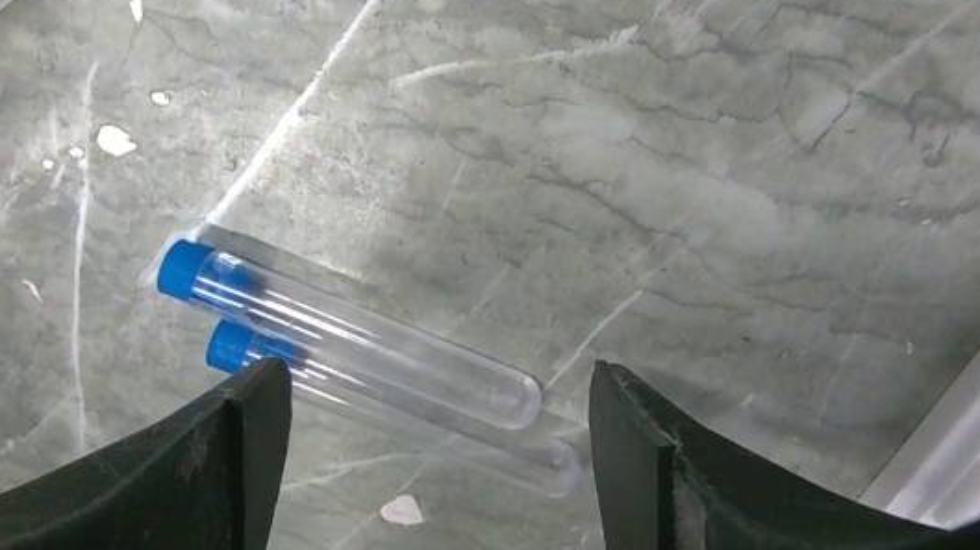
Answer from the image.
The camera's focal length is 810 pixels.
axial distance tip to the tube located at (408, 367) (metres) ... 0.018
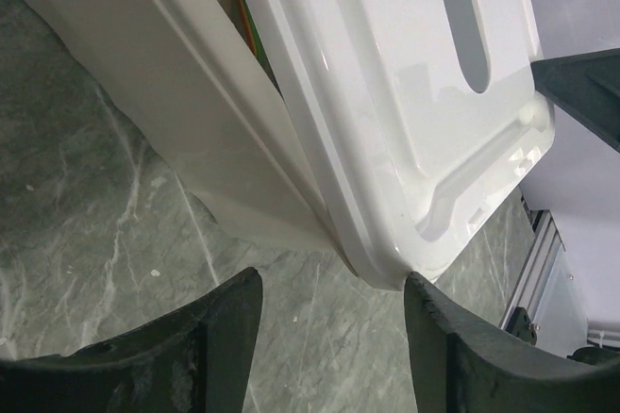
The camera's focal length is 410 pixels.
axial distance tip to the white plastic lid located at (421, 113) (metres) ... 0.060
